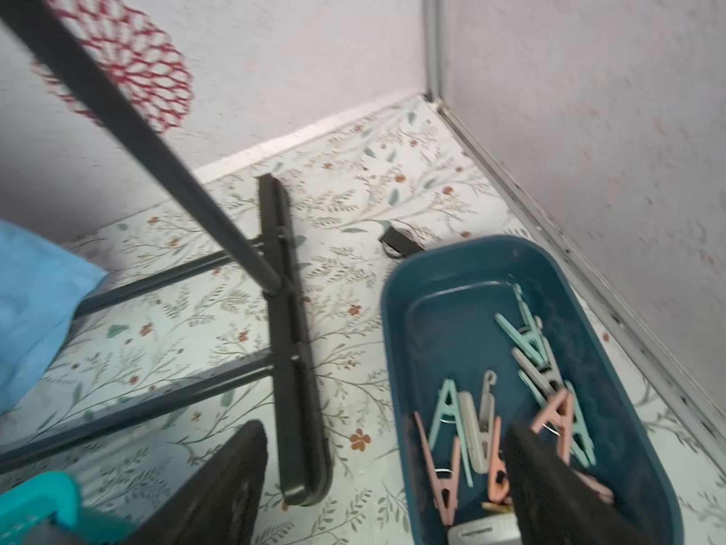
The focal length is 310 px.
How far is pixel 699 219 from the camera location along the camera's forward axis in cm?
22.8

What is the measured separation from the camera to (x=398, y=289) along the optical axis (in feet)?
1.00

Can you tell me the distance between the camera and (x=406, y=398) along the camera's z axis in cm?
27.0

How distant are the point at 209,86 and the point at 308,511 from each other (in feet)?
1.77

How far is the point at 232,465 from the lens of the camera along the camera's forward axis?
82 millimetres

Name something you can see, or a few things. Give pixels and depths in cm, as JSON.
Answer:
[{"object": "dark blue bin", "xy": [426, 293], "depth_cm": 33.6}]

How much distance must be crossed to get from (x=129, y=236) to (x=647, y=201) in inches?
27.29

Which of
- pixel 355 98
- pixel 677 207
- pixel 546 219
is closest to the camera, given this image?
pixel 677 207

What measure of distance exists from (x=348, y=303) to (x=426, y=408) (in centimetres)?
14.1

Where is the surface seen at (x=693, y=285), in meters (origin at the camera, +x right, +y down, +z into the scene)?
(0.300, 0.012, 0.252)

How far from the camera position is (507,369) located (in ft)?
0.94

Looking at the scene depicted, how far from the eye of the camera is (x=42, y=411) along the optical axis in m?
0.40

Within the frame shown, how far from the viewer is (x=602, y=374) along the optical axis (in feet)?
0.72

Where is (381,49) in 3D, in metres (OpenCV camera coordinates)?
(0.033, -0.351, 0.505)

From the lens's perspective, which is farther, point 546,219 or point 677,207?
point 546,219

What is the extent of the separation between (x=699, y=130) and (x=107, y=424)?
1.972ft

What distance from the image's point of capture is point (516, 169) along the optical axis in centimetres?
44.0

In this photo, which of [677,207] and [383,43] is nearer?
[677,207]
